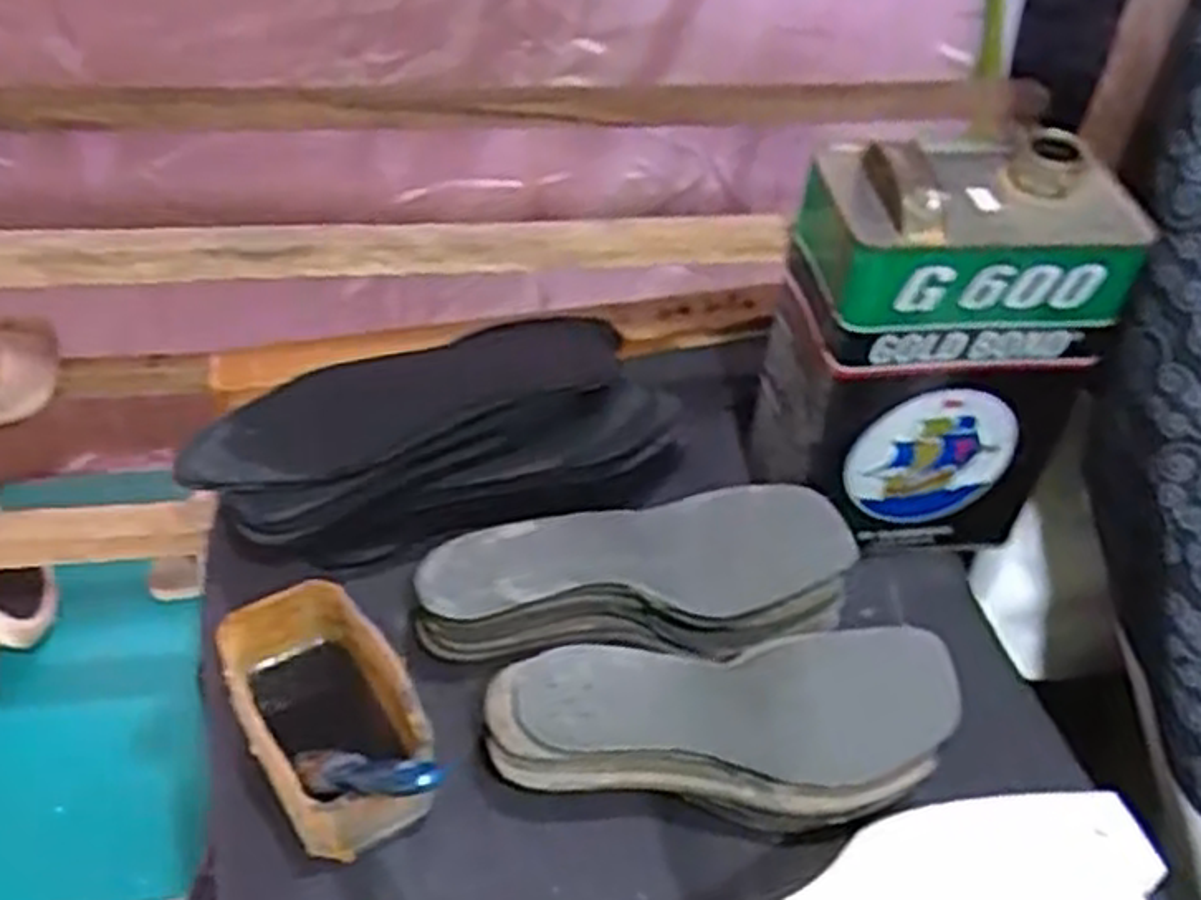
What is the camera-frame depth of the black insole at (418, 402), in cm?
66.2
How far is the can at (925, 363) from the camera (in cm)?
67.0
